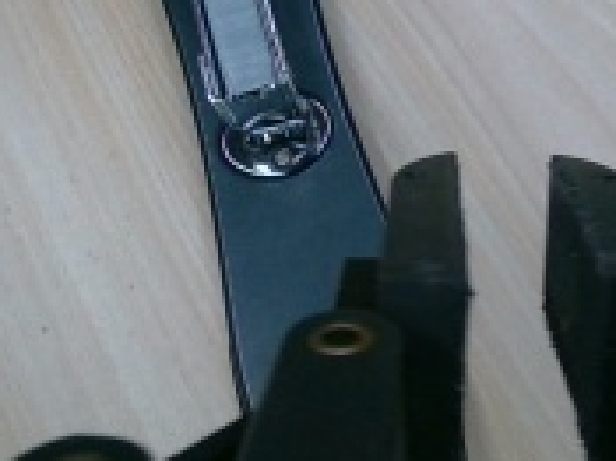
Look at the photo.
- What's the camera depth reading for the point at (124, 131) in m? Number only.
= 0.222
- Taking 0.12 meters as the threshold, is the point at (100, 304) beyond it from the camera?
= yes
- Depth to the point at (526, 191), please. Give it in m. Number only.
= 0.200
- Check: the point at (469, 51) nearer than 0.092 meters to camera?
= no
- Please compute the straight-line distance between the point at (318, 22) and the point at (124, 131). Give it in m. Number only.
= 0.062
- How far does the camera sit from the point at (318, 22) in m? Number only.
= 0.205
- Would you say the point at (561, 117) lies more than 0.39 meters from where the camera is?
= no
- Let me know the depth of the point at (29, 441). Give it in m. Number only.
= 0.206
